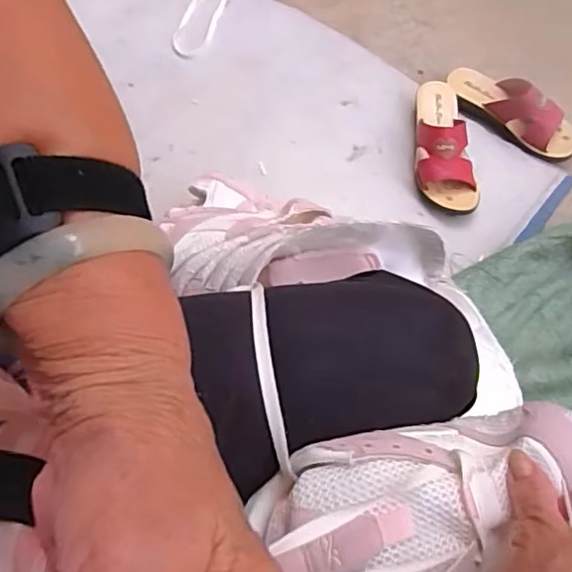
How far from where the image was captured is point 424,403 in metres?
0.368

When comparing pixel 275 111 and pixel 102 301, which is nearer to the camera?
pixel 102 301

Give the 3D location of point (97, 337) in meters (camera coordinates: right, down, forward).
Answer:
(-0.054, 0.014, 0.185)

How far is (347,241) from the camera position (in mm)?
570

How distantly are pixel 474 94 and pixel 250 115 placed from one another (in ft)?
1.169

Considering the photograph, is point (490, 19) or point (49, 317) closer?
point (49, 317)

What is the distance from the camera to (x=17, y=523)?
0.917 ft

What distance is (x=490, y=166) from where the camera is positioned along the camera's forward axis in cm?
86.8

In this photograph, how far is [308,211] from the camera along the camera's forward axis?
24.73 inches

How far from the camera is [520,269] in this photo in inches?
30.51

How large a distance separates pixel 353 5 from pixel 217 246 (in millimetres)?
645

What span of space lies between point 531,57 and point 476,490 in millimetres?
866

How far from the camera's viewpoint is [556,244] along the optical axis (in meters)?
0.765

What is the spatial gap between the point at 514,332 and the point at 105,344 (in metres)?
0.665

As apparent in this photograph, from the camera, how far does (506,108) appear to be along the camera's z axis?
33.88 inches

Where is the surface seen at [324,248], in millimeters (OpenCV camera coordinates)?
(40, -39, 595)

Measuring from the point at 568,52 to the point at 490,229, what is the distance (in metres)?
0.410

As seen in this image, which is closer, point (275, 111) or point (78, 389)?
point (78, 389)

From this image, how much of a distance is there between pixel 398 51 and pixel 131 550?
38.62 inches

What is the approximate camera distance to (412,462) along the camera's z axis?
33.2cm

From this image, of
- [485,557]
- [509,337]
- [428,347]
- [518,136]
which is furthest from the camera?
[518,136]

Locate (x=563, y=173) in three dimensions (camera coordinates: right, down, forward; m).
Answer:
(0.427, -0.172, 0.857)

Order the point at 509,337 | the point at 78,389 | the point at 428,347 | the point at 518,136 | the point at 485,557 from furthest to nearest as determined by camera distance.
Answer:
the point at 518,136 > the point at 509,337 > the point at 428,347 > the point at 485,557 > the point at 78,389
